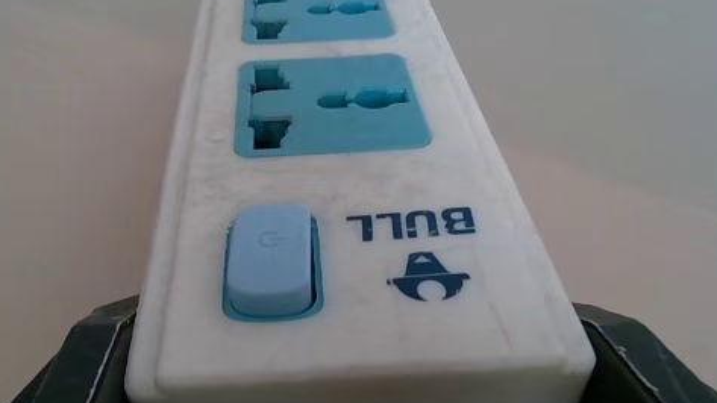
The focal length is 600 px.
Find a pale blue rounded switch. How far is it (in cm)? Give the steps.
Position in the image: (269, 274)
Edges: (226, 262), (313, 262)
Apparent span = 313 − 226 = 87 px
Actual span ≈ 1.1 cm
Depth = focal length × actual span / apparent span = 600 × 1.1 / 87 = 7.6 cm
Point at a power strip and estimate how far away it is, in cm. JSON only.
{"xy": [356, 314], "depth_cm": 7.2}
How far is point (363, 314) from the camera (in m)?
0.072
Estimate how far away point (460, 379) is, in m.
0.068
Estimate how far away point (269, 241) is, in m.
0.077
